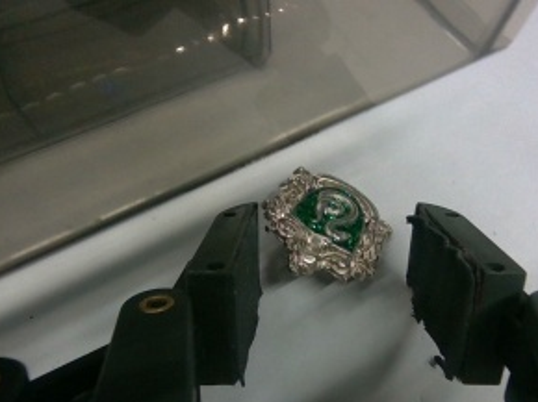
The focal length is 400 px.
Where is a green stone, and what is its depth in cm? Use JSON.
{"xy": [316, 217], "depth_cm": 10.6}
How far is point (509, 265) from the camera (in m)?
0.071
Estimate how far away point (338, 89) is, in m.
0.149
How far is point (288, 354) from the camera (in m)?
0.103
